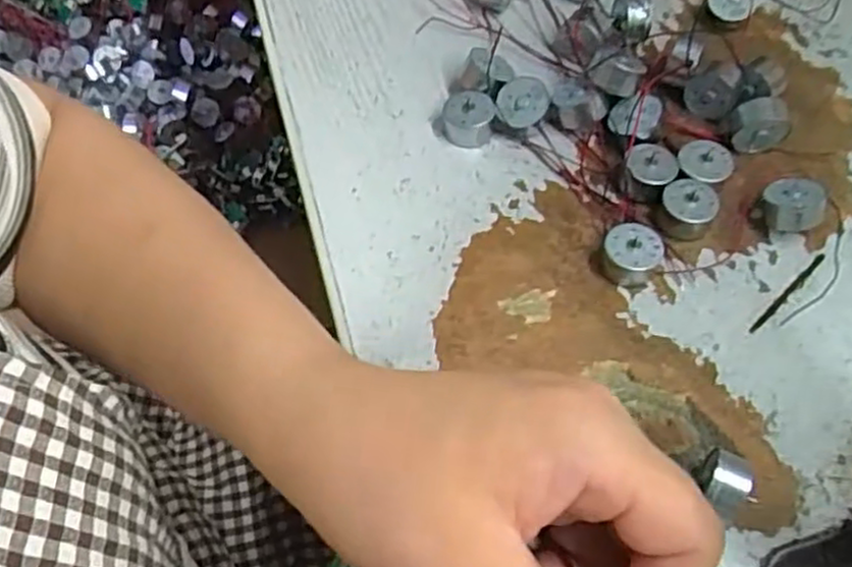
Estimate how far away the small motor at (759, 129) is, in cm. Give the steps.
Opposite edges: (729, 125), (790, 125)
Actual span: about 2.7 cm
Span in pixels = 790 - 729 = 61 px
Focal length: about 740 px
Distance from the camera = focal length * actual span / span in pixels = 740 * 2.7 / 61 = 32.8 cm
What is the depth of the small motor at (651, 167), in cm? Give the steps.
Opposite edges: (624, 165), (678, 165)
Actual span: about 2.4 cm
Span in pixels = 678 - 624 = 54 px
Distance from the camera = focal length * actual span / span in pixels = 740 * 2.4 / 54 = 32.9 cm
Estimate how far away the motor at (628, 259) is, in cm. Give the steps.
Opposite edges: (632, 222), (632, 288)
Actual span: about 2.8 cm
Span in pixels = 288 - 222 = 66 px
Distance from the camera = focal length * actual span / span in pixels = 740 * 2.8 / 66 = 31.4 cm
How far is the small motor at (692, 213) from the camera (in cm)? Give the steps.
Opposite edges: (656, 210), (719, 210)
Actual span: about 2.7 cm
Span in pixels = 719 - 656 = 63 px
Distance from the camera = focal length * actual span / span in pixels = 740 * 2.7 / 63 = 31.7 cm
